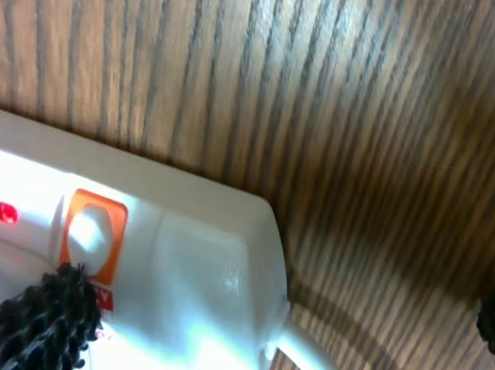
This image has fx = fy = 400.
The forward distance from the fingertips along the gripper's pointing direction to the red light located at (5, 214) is 11 mm.
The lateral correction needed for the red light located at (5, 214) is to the left.
